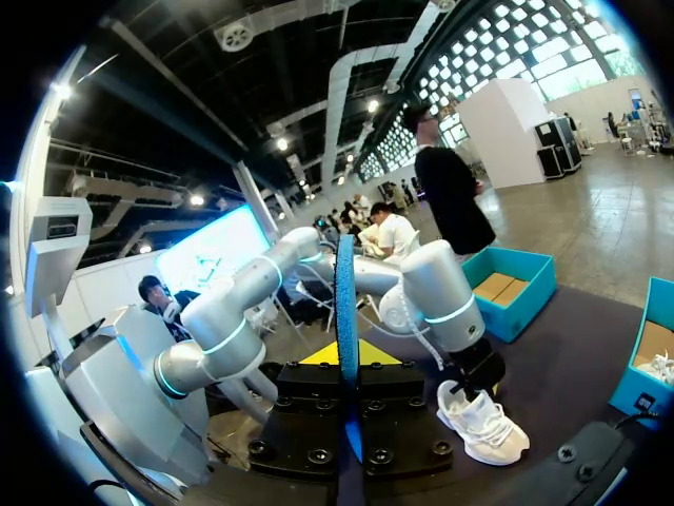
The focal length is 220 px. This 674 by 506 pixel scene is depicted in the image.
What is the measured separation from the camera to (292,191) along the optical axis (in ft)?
23.319

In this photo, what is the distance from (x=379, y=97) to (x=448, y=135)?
259.8 cm

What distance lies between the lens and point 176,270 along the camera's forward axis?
1477mm

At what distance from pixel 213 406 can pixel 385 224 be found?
10.258 feet

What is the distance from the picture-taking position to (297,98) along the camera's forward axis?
14.057ft

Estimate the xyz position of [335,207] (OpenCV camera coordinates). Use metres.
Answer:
(-0.532, -1.676, 7.001)

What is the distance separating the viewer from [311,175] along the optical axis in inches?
281.21

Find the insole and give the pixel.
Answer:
[347,296]

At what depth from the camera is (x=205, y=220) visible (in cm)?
571.3

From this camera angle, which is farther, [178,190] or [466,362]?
[178,190]

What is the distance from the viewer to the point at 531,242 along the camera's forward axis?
7.102ft

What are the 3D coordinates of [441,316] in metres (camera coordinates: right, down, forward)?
(0.146, 0.093, 0.332)

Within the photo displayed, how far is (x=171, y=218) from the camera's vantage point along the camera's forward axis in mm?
4826

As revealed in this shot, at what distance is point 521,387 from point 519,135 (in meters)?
5.685

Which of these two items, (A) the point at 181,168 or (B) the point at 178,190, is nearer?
(A) the point at 181,168

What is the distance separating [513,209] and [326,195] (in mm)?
5503

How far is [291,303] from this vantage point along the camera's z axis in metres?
3.626

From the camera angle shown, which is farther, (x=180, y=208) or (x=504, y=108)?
(x=180, y=208)
